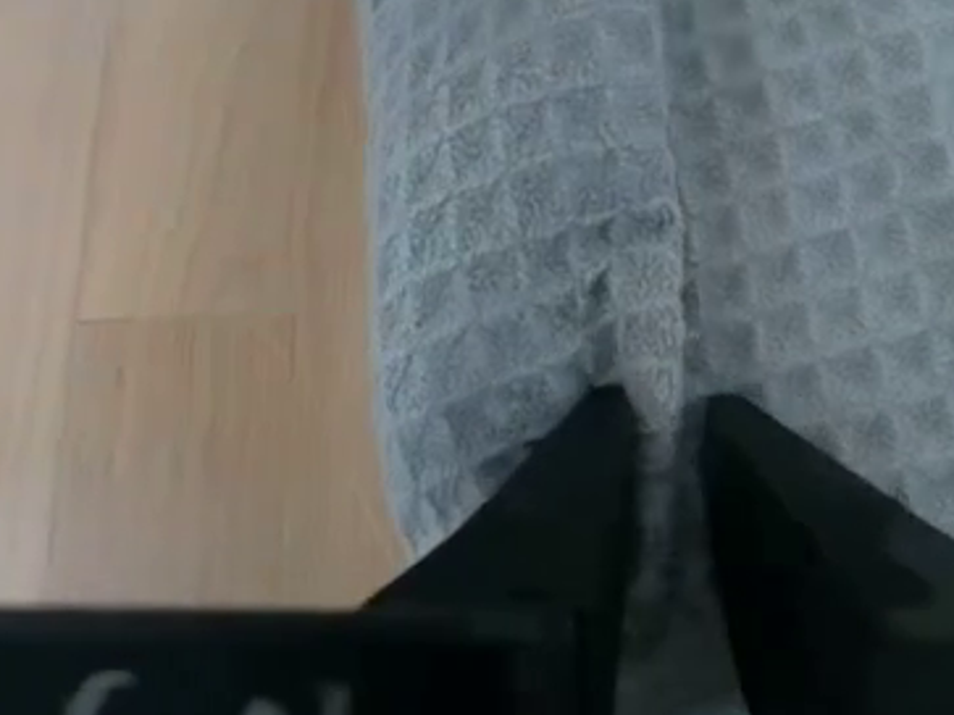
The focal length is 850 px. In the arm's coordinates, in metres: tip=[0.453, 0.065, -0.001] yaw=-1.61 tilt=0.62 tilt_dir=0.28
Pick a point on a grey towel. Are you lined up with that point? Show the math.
Grey towel: pixel (642, 345)
Where the gripper would land if lowered vertically: (680, 430)
Gap right in the picture ~ -0.001 m
Gap up in the picture ~ 0.009 m
Picture right, in the arm's axes = (cos(yaw), sin(yaw)) = (cos(-1.61), sin(-1.61)) = (-0.039, -0.999)
Picture up, in the arm's axes = (-sin(yaw), cos(yaw)) = (0.999, -0.039)
Move = gap right * picture right + gap up * picture up = -0.001 * (-0.039, -0.999) + 0.009 * (0.999, -0.039) = (0.009, 0.001) m
Target = tip + move = (0.453, 0.065) + (0.009, 0.001) = (0.462, 0.066) m
Length of the move = sqrt(0.009**2 + 0.001**2) = 0.009 m
Lined up (within 0.02 m)? 0.009 < 0.02, so yes
